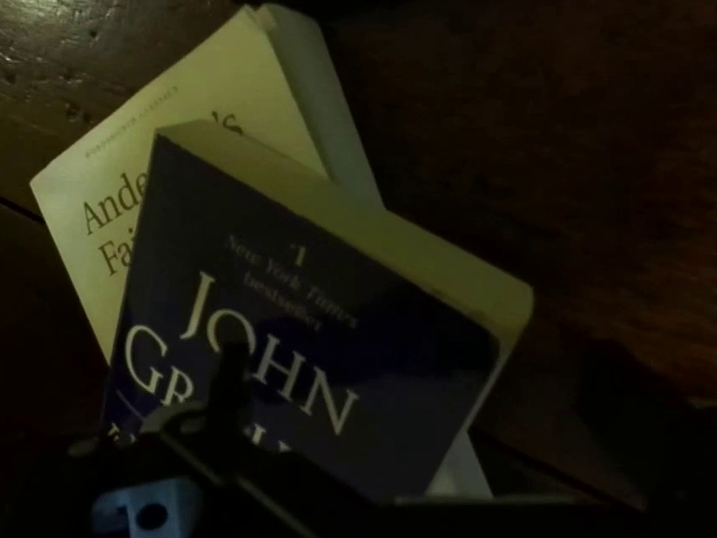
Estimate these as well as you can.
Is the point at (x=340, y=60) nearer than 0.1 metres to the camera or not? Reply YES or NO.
NO
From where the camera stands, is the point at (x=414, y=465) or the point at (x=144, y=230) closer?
The point at (x=414, y=465) is nearer.
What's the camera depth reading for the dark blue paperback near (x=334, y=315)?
Looks like 0.149 metres.
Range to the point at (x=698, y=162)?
Roughly 0.159 metres.
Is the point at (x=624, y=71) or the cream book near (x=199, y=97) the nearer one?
The point at (x=624, y=71) is nearer.
